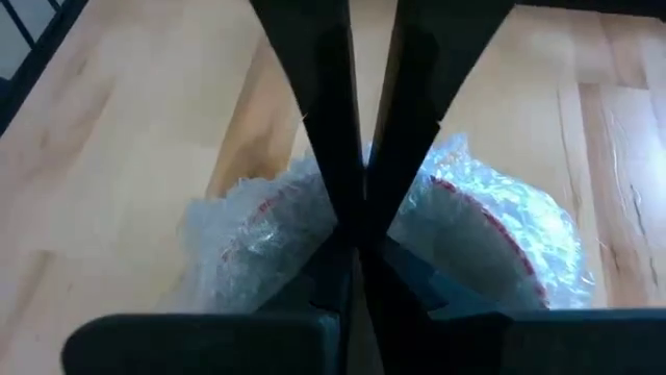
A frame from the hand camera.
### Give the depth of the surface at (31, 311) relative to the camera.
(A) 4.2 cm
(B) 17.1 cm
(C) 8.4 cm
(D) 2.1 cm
(B)

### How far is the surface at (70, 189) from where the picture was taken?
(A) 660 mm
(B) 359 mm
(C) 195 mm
(C)

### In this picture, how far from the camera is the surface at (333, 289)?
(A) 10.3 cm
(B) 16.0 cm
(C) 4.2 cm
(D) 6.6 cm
(D)

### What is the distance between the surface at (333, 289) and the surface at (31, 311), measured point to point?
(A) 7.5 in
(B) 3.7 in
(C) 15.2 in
(A)

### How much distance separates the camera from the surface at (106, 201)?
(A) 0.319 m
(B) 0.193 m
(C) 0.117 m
(B)

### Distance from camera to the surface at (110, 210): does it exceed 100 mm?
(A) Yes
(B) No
(A)

